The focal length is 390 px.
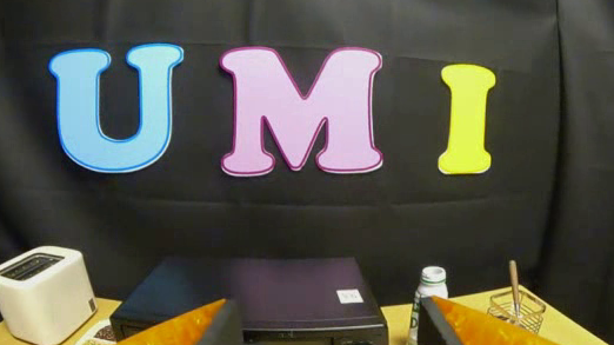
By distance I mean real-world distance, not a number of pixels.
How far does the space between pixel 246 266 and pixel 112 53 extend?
59.7 cm

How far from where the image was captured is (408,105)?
874mm

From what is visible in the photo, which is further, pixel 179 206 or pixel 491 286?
pixel 491 286

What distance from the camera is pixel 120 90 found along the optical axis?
758 millimetres

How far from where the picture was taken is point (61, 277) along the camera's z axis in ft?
1.879

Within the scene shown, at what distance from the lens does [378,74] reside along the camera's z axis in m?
0.854

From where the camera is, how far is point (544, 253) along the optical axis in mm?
1022

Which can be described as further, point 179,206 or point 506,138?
point 506,138

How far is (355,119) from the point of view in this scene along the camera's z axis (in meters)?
0.853

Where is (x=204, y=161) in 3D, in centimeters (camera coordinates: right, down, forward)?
(-22.1, -2.3, 80.7)

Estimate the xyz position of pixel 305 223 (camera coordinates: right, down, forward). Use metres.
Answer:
(-0.005, 0.130, 0.857)

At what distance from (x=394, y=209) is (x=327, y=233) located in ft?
0.566

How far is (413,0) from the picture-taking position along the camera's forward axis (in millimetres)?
854

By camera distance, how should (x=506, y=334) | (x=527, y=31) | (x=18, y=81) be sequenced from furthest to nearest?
(x=527, y=31) > (x=18, y=81) > (x=506, y=334)

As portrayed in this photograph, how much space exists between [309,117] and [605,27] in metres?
0.947

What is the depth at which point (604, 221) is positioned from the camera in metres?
0.852

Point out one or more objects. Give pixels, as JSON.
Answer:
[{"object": "label", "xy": [414, 323]}]

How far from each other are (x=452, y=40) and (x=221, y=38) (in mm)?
573
